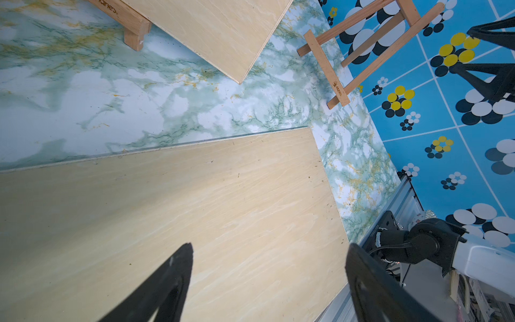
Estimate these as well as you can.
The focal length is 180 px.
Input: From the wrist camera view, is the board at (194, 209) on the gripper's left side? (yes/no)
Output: yes
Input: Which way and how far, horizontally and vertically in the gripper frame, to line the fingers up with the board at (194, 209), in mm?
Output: 95 mm left and 84 mm down
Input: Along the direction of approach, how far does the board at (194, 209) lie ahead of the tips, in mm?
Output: about 120 mm
